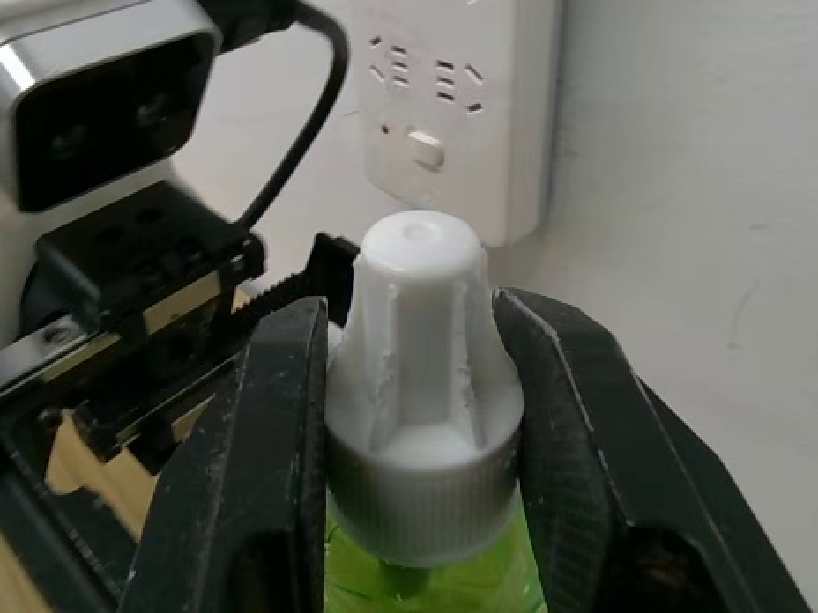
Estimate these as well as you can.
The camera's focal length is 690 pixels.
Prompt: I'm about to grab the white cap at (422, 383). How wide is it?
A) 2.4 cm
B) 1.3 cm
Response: A

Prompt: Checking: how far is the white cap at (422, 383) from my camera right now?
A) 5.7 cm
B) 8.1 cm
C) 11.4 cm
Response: B

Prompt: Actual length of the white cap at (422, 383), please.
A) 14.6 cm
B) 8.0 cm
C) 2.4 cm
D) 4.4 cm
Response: D

